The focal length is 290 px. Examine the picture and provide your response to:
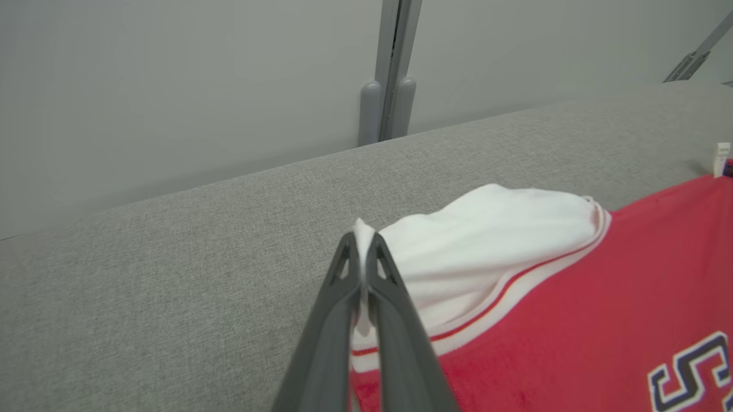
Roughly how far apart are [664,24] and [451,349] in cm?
102.3

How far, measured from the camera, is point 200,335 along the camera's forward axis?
0.15 meters

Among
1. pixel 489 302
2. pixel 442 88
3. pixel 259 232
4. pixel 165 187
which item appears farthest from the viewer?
pixel 442 88

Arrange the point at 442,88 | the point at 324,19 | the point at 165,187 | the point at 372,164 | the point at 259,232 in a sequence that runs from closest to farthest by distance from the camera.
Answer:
the point at 259,232 < the point at 372,164 < the point at 324,19 < the point at 165,187 < the point at 442,88

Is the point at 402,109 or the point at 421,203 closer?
the point at 421,203

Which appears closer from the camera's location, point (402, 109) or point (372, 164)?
point (372, 164)

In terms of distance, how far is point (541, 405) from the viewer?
13.0 centimetres

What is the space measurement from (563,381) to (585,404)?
0.046ft

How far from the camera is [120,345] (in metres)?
0.14

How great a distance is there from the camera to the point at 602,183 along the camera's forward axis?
23.8 centimetres

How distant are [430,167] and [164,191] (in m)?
0.52

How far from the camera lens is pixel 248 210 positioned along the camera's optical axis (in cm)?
20.6

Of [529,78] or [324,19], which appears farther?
[529,78]

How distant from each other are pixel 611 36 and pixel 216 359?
94.3 cm

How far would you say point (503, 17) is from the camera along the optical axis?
0.52 metres

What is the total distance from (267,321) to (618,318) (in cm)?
20.3

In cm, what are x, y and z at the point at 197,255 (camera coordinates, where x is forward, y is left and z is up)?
(18.1, 10.8, -3.2)

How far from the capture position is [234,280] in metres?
0.17

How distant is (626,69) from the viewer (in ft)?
2.50

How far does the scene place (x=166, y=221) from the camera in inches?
7.82

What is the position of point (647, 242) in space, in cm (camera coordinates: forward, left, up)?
(19.2, -19.9, -2.5)

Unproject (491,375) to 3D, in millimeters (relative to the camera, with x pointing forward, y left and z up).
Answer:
(136, -63, -85)

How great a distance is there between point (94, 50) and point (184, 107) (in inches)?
4.65
